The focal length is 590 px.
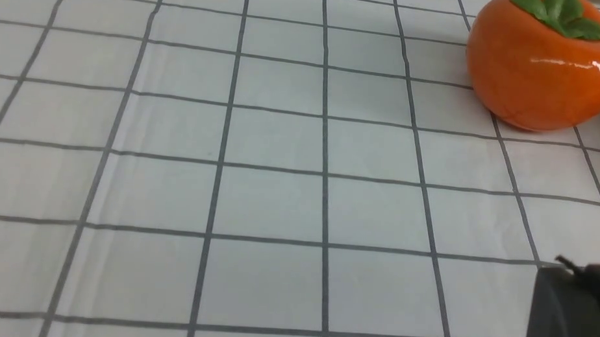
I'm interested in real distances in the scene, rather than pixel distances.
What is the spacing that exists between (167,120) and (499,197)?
0.157m

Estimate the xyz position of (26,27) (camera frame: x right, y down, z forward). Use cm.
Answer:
(-13.1, -6.8, 29.3)

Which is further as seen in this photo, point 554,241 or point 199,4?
point 199,4

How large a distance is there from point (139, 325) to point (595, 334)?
152 mm

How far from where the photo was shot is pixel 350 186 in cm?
25.9

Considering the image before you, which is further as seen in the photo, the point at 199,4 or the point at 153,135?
the point at 199,4

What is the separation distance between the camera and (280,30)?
1.085 ft

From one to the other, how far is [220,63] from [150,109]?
49mm

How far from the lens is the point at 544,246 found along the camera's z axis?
0.831 ft

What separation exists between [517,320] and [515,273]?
22mm

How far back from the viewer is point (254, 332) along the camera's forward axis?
0.676 ft

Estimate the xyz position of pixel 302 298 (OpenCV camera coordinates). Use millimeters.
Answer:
(1, 48, 217)

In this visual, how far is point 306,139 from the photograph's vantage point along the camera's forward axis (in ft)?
0.901

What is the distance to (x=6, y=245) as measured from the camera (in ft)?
0.698

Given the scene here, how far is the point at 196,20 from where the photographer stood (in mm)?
322

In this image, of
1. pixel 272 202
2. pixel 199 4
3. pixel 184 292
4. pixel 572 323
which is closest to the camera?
pixel 572 323

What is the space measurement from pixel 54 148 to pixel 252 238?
8.8 cm

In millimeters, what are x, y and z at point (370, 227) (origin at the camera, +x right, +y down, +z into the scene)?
(30, 25, 245)

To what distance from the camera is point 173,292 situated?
0.211m

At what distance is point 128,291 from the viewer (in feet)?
0.686

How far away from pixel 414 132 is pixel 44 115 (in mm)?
168

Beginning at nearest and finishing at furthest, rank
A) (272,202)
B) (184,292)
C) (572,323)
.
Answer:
(572,323)
(184,292)
(272,202)
